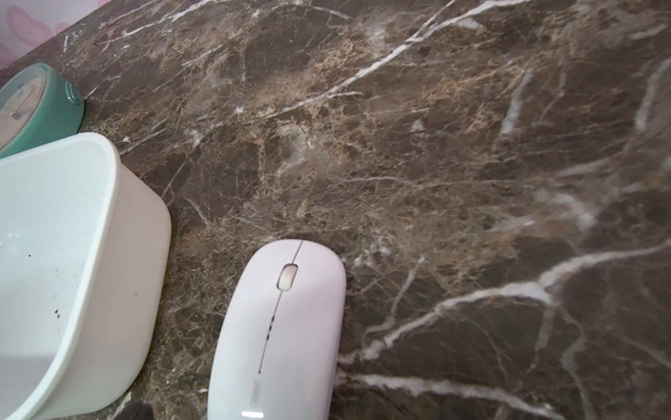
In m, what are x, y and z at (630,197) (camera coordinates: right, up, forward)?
(0.128, 0.004, 0.165)

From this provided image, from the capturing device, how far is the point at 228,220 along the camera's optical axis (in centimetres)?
21.7

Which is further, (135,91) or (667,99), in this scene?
(135,91)

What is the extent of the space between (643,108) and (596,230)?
0.064 m

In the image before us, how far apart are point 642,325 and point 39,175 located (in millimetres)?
360

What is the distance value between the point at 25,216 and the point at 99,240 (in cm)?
19.6

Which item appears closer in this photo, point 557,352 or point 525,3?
point 557,352

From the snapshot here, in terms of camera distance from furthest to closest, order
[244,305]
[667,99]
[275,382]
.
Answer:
[667,99] > [244,305] > [275,382]

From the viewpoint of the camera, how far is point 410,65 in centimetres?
23.1

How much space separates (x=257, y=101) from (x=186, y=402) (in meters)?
0.207

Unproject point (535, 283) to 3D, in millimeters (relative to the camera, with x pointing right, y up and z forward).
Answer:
(88, -32, 158)

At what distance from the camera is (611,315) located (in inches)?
5.79

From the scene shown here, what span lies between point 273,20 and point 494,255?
0.841ft

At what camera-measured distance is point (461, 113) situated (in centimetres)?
20.6

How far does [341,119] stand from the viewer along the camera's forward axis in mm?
228

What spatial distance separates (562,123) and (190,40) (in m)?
0.322

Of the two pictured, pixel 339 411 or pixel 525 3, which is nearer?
pixel 339 411

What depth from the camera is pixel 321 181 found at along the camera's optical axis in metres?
0.211

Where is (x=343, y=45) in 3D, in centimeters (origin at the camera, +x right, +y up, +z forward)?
(0.4, 11.5, 25.7)

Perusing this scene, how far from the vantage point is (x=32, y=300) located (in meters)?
0.232

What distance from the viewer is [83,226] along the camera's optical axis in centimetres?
25.2

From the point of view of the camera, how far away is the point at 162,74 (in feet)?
1.034

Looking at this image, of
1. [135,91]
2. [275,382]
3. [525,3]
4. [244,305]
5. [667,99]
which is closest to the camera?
[275,382]
